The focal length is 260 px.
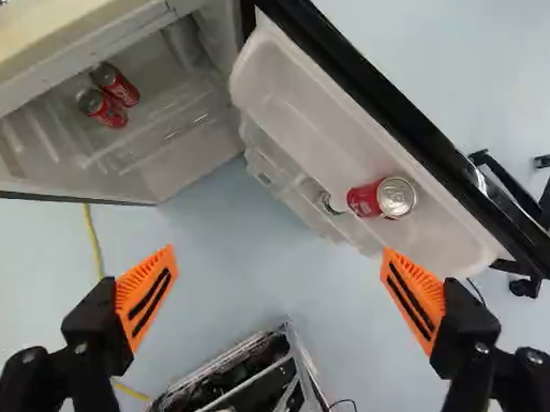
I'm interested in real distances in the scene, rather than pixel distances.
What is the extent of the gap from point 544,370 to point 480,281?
1322 mm

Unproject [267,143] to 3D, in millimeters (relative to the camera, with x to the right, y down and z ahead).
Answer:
(-14, -119, 489)

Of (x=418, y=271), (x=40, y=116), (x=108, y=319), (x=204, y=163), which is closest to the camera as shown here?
(x=108, y=319)

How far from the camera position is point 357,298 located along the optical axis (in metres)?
1.053

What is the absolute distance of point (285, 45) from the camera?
27.4 centimetres

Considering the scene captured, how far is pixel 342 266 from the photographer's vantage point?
105.3 centimetres

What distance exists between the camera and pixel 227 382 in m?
0.916

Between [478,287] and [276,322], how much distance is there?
35.35 inches

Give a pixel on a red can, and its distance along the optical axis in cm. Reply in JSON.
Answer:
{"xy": [382, 198], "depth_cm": 31.3}

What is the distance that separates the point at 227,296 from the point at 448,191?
904 millimetres

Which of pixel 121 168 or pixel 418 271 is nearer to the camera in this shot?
pixel 418 271

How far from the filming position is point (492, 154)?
1.130 m

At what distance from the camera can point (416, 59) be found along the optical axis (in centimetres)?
111.0

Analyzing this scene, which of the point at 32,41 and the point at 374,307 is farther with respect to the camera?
the point at 374,307

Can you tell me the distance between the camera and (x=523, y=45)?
116.4cm

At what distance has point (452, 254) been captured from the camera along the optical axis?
31.6 centimetres

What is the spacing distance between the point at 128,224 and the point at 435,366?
1.066 metres

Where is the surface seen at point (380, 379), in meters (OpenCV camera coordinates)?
(0.427, 0.707, 1.046)
